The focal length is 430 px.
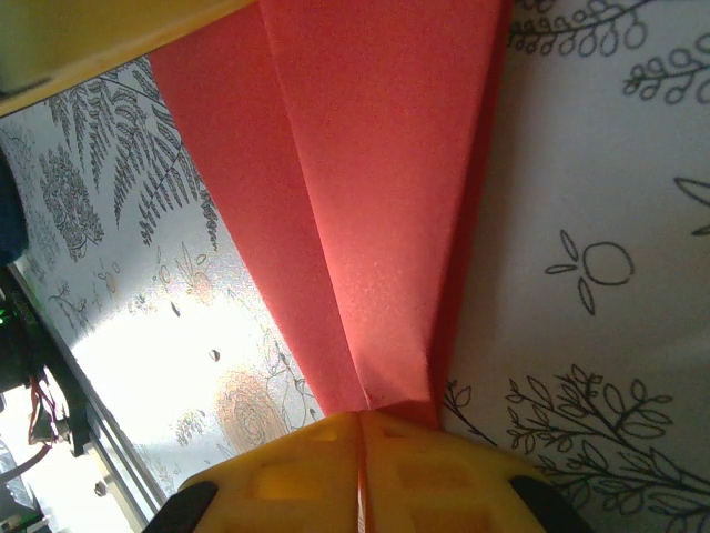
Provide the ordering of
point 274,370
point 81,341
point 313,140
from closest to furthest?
point 313,140
point 274,370
point 81,341

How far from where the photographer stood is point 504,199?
60mm

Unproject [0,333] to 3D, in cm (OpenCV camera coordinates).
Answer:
(-25.5, 4.8, 30.6)

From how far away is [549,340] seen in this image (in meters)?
0.06

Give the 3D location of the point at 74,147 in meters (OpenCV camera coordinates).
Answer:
(-0.112, -0.047, 0.169)

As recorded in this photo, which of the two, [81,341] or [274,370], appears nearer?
[274,370]

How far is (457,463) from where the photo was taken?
6.9 centimetres

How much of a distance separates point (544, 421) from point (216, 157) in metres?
0.09

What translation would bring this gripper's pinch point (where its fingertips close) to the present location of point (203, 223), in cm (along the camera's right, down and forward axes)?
(-4.3, -4.7, 2.4)

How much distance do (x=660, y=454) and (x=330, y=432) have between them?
0.05 meters

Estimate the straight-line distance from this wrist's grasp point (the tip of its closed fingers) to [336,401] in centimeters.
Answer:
0.9

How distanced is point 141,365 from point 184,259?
0.08m

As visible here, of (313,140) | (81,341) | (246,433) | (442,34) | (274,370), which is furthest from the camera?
(81,341)

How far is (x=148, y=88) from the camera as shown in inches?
4.65

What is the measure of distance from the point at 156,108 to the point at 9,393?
0.37 m

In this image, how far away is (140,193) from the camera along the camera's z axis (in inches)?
5.47

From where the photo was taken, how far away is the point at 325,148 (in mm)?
76

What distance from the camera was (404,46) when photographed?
6.0 cm

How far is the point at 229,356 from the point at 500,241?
0.09 m

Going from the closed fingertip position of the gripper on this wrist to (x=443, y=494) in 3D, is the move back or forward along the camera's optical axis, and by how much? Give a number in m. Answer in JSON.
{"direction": "back", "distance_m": 0.034}

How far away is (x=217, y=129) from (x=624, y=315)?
0.281 ft

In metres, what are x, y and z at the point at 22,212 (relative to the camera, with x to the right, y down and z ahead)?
(-0.200, -0.032, 0.256)

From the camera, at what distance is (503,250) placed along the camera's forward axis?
0.204 ft

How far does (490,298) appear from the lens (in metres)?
0.07

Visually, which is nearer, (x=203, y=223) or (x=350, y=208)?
(x=350, y=208)

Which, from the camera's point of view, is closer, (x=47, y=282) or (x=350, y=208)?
(x=350, y=208)

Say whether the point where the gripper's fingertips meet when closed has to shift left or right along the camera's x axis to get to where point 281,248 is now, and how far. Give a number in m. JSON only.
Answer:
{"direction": "left", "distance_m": 0.018}
